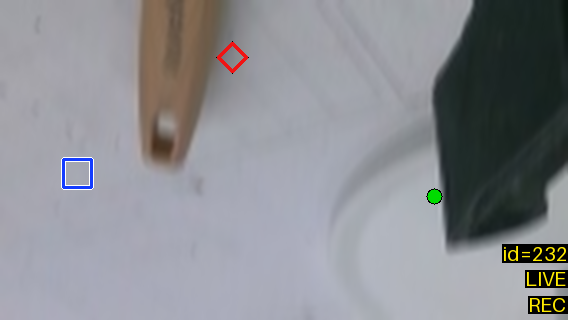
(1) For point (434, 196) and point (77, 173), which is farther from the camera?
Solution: point (77, 173)
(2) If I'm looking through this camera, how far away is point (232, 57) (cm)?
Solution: 25.0
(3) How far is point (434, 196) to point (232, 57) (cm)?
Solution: 9.1
